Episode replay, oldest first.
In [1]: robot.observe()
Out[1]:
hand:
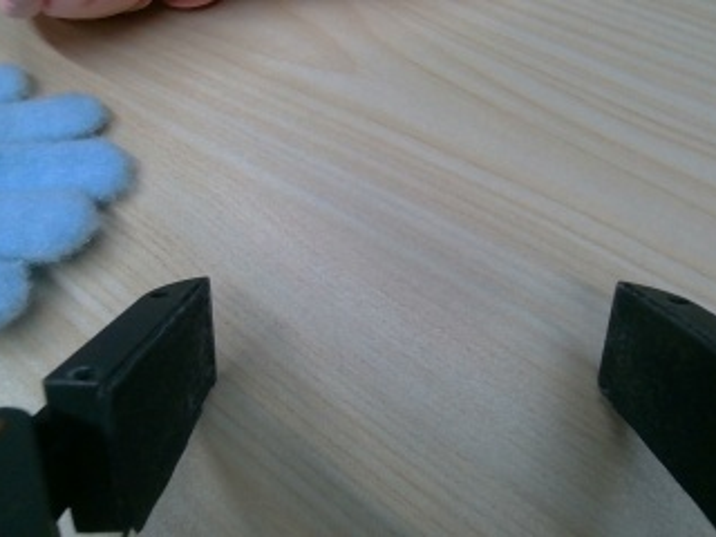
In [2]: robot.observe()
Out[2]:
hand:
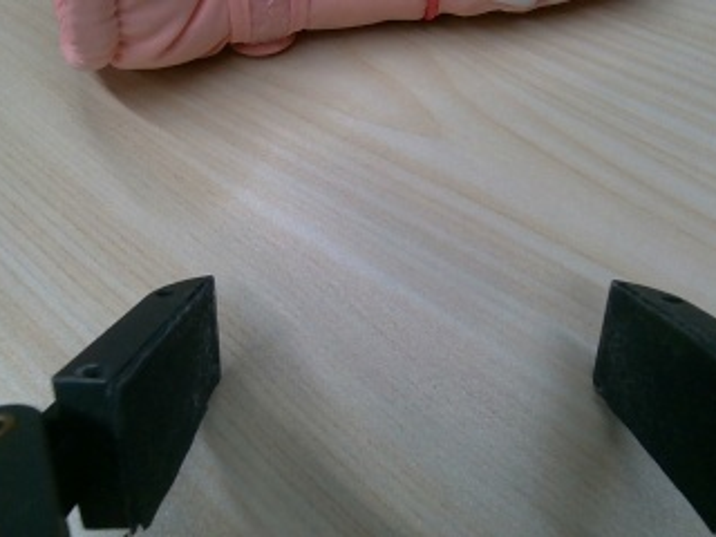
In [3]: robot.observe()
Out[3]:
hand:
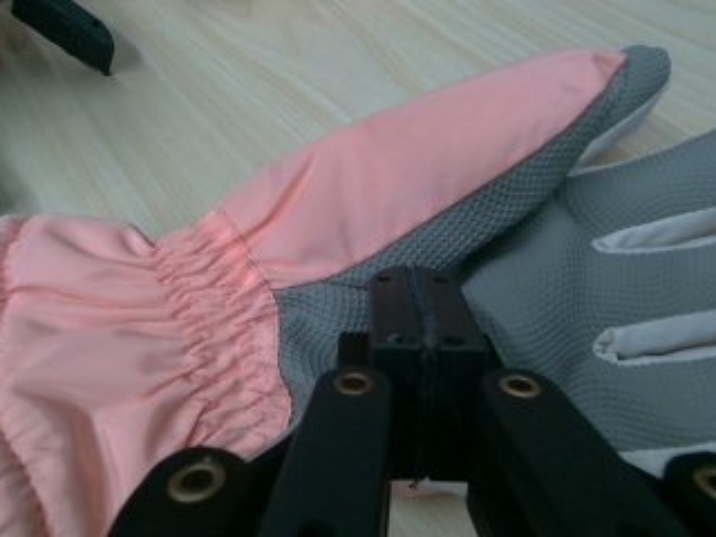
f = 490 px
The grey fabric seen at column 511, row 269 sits 4.9 inches from the camera.
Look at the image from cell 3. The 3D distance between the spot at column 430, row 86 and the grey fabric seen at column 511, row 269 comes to 3.9 inches.
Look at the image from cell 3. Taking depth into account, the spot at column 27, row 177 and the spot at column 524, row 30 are 8.4 inches apart.
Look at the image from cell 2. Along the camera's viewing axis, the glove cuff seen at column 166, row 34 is 4.7 inches out.
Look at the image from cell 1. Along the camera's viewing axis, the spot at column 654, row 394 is 3.0 inches out.
